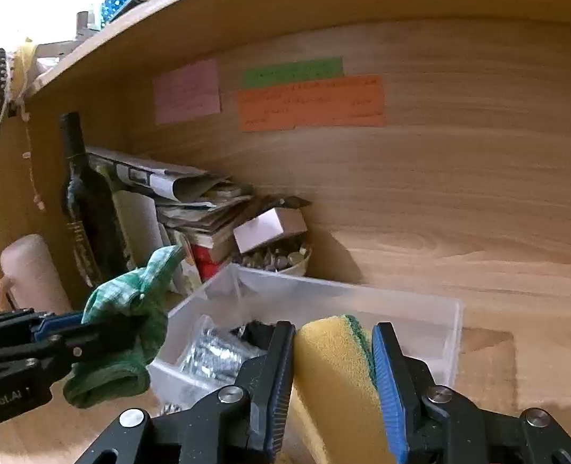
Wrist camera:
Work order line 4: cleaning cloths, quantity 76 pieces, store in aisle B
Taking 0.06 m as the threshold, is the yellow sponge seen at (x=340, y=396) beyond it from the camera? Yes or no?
Yes
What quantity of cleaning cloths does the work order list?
76 pieces
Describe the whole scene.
Black gripper fingers hold a yellow object with a green edge near a translucent plastic bin, while another black gripper on the left holds a green checked cloth. Behind the bin are a dark bottle, a pile of papers and a small pale box. Pink, green and orange paper pieces are stuck to the wooden wall.
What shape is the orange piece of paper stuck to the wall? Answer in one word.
Rectangular
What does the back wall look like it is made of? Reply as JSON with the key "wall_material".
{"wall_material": "wood"}
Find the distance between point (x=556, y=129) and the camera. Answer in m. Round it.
0.26 m
